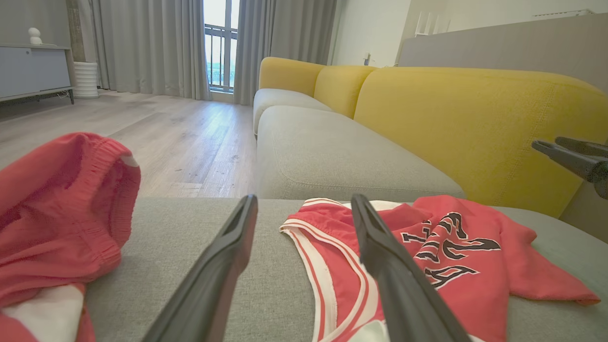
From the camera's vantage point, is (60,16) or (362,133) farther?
(60,16)

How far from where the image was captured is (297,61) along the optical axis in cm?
261.2

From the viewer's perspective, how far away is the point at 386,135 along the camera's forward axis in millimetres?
1181

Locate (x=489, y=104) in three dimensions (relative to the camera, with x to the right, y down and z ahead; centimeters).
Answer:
(53.1, -19.2, 68.5)

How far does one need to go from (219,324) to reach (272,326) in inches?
5.37

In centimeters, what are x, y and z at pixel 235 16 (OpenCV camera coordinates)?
(-88.4, -200.0, 315.8)

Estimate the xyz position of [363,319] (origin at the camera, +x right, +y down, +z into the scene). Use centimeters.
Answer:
(4.8, 12.0, 18.5)

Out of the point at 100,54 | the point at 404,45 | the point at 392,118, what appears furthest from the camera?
the point at 100,54

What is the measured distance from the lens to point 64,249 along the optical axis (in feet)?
0.544

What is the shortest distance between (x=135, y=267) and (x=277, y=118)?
93.5cm

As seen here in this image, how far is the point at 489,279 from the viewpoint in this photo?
224mm

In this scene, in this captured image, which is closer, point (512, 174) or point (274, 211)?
point (274, 211)

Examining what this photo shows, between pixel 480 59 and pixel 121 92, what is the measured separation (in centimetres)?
361.1

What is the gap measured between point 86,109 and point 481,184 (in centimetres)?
282.3

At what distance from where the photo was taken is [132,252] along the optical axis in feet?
0.743

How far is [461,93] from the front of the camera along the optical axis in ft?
2.591

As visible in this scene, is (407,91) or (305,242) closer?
(305,242)

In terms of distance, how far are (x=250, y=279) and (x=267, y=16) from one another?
3563mm

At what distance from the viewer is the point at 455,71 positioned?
0.879 m

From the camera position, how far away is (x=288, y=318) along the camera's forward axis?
0.182m

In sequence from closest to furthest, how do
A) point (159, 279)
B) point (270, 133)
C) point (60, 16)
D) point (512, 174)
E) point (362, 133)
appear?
point (159, 279)
point (512, 174)
point (270, 133)
point (362, 133)
point (60, 16)

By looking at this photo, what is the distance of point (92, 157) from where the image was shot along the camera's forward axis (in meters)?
0.167

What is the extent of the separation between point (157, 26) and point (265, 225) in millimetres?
3650
